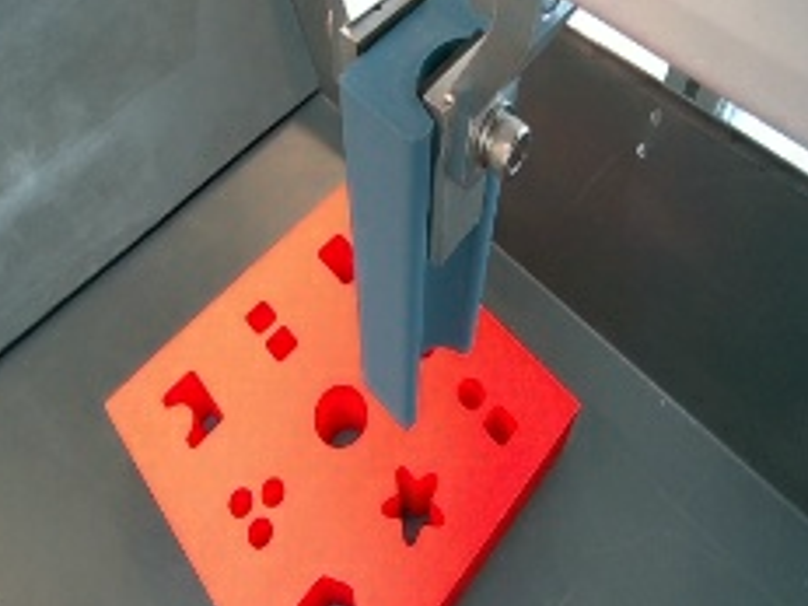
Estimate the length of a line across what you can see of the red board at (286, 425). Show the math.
Physical size ≈ 23.0 cm
Edge pixels: (188, 327), (455, 594)
Size in pixels = sqrt((455 - 188)^2 + (594 - 327)^2) = 378 px
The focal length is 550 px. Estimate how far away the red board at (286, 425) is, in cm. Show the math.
Depth = focal length * physical size / size in pixels = 550 * 23.0 / 378 = 33.5 cm
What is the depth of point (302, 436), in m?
0.35
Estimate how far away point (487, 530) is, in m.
0.32
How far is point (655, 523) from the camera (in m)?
0.37
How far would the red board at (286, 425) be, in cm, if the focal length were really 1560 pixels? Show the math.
Depth = focal length * physical size / size in pixels = 1560 * 23.0 / 378 = 94.9 cm
